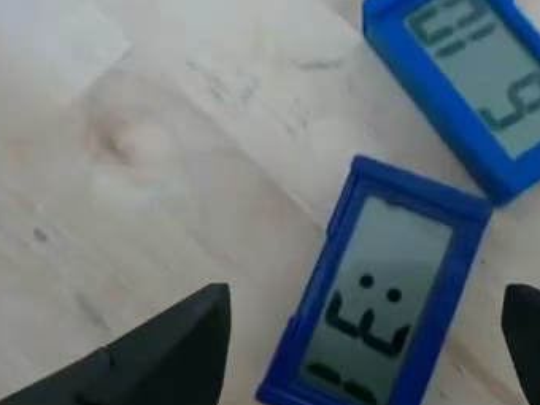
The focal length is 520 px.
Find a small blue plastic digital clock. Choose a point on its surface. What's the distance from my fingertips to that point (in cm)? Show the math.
Where the fingertips would meet: pixel (364, 301), depth: about 11.0 cm
Small blue plastic digital clock: pixel (509, 100), depth: about 12.5 cm
Ahead = object depth - fingertip depth = 12.5 - 11.0 = 1.5 cm
Right of the fingertips: about 3.7 cm
Down from the fingertips: about -4.6 cm
Distance = sqrt(ahead^2 + right^2 + down^2) = sqrt(1.5^2 + 3.7^2 + (-4.6)^2) = 6.1 cm
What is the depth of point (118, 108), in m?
0.150
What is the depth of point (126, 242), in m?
0.143
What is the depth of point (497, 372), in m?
0.127
